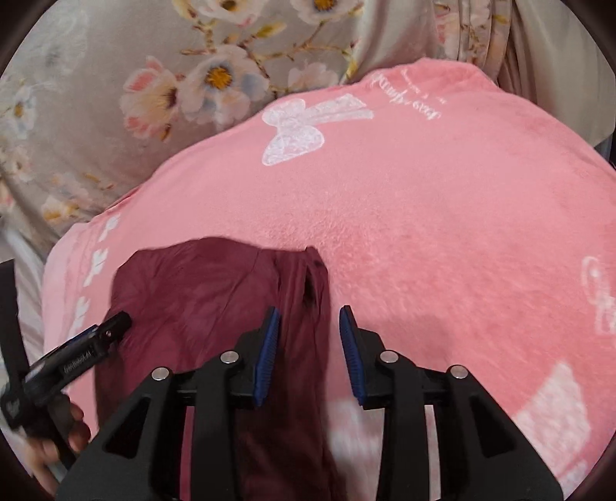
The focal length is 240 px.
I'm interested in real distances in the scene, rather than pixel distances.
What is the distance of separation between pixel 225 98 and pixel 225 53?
0.12 metres

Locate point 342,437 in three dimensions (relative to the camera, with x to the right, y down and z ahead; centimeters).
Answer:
(2.4, 12.5, 12.1)

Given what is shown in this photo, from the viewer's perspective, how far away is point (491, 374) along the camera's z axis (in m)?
0.11

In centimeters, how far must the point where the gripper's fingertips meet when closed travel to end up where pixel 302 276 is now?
5.5

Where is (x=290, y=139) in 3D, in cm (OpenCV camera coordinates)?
(-3.0, -19.3, 38.2)

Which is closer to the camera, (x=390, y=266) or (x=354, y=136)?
(x=390, y=266)

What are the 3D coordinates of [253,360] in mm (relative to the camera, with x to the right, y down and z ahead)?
(-20, 40, 78)

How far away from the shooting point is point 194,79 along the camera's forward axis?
39.3 cm

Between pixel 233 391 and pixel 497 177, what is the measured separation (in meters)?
0.30

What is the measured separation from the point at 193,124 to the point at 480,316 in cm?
66.4

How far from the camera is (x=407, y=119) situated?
31.8cm

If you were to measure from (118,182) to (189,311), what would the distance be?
0.64m

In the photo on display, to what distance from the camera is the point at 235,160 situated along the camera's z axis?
0.40 meters

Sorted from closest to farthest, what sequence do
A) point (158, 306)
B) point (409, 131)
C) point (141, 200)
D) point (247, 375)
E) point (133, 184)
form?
1. point (247, 375)
2. point (158, 306)
3. point (409, 131)
4. point (141, 200)
5. point (133, 184)

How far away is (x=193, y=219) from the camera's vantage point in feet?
1.13

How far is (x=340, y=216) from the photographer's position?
23.9 cm

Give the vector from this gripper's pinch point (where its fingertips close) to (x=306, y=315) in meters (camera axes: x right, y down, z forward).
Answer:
(-0.002, 0.011, 0.038)

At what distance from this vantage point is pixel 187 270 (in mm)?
204

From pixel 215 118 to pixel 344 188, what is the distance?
1.490 feet

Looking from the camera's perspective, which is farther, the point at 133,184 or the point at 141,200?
the point at 133,184

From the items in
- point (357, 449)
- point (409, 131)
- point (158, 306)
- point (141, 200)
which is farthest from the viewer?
point (141, 200)

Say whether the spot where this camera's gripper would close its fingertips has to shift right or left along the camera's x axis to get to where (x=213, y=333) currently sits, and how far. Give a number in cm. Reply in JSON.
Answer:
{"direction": "left", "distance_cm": 7.0}

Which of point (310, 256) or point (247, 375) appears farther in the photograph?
point (310, 256)

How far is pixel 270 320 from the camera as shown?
0.10 m

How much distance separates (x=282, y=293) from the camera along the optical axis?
6.81 inches

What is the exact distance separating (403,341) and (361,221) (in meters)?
0.12

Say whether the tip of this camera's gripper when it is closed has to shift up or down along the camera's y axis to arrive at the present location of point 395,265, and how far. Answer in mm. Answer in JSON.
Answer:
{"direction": "up", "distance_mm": 24}
